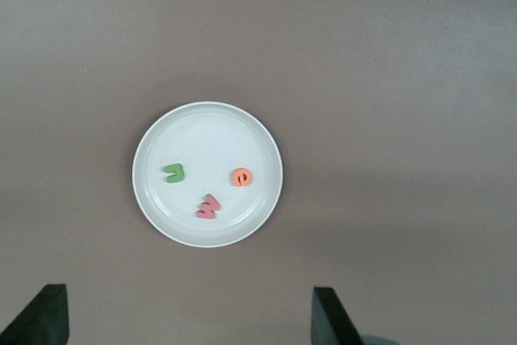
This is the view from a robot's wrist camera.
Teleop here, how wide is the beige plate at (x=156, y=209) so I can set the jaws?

approx. 0.200 m

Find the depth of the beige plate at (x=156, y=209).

approx. 0.572 m

